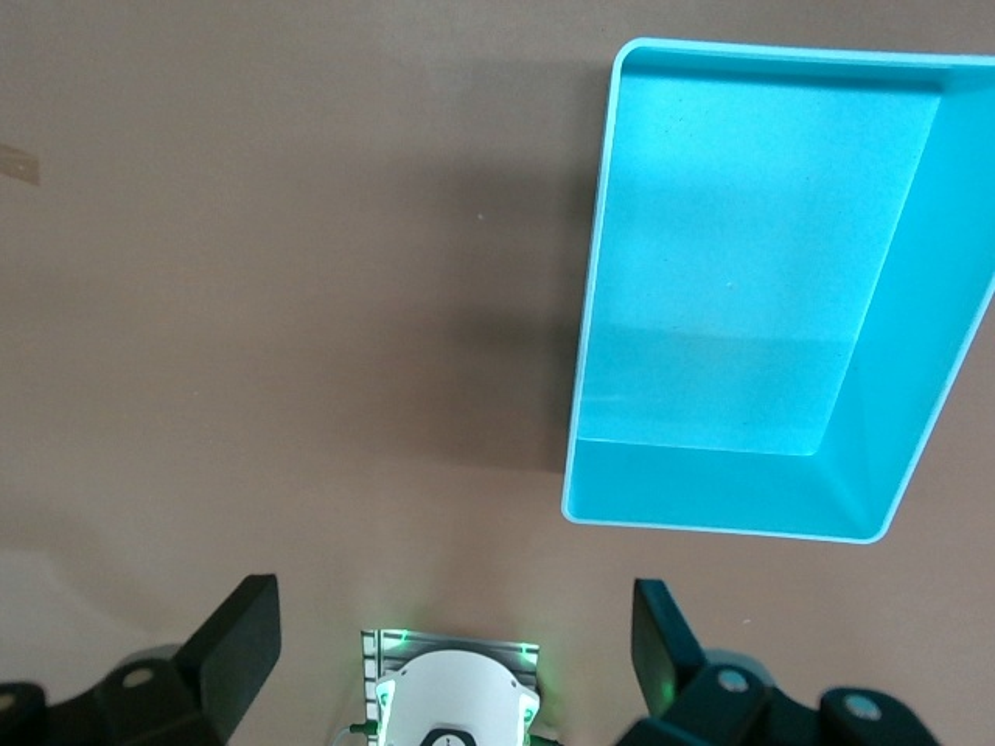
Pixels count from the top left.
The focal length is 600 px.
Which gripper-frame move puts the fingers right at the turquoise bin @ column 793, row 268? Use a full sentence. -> Relative to the gripper's fingertips, the turquoise bin is positioned 236 mm right, 107 mm up and 304 mm forward.
